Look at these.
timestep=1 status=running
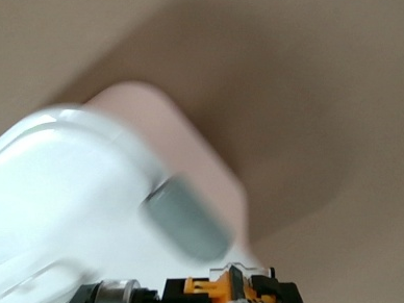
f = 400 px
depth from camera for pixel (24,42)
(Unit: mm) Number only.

388

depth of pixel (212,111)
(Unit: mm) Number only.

390

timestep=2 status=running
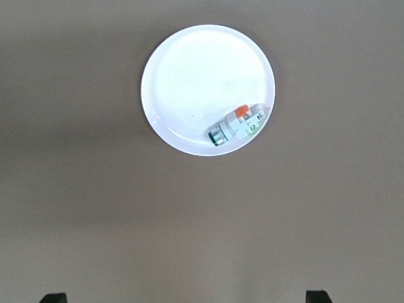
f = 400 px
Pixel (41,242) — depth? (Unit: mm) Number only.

659

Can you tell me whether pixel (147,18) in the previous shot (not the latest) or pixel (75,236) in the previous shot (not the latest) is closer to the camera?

pixel (75,236) in the previous shot (not the latest)

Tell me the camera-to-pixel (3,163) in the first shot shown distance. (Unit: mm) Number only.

269

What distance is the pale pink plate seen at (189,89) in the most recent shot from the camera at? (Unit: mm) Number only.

565

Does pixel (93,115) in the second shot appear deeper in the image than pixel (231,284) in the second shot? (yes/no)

No.

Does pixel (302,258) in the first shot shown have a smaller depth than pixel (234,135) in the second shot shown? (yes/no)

Yes.

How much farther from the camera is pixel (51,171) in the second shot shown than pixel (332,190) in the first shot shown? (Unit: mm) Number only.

202

